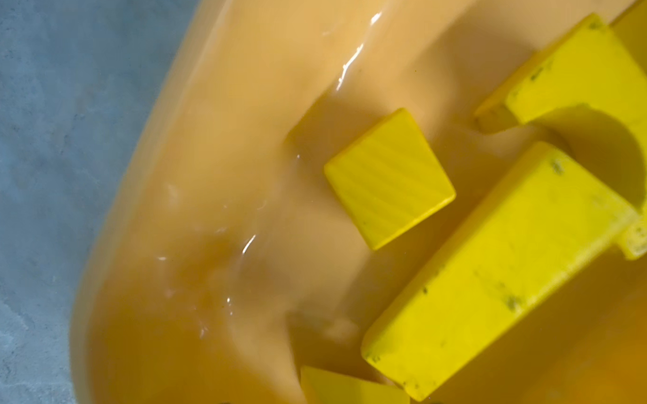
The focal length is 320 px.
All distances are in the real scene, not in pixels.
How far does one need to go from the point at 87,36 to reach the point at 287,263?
0.125 metres

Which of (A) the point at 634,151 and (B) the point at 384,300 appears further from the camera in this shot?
(B) the point at 384,300

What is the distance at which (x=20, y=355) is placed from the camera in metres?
0.171

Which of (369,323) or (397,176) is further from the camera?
(369,323)

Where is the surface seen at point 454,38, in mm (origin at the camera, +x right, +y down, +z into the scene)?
(45, -52, 114)

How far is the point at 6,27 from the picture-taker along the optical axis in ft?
0.494

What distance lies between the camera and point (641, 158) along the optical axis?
0.285 feet

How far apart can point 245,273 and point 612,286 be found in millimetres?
143

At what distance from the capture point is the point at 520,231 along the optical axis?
9.7 centimetres

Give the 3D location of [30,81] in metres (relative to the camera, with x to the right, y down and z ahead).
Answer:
(-0.132, -0.050, 0.151)

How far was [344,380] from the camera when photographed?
4.54 inches

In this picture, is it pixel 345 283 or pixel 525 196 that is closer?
pixel 525 196

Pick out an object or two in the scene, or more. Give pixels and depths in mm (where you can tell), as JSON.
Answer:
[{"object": "orange-yellow tub", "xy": [274, 46]}, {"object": "yellow bar", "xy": [494, 266], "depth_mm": 99}, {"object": "cube", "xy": [389, 177], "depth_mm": 96}]

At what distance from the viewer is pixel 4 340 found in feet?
0.562

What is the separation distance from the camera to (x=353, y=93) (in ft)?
0.398

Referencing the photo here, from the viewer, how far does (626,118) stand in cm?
8.6

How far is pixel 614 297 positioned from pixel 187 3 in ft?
0.641
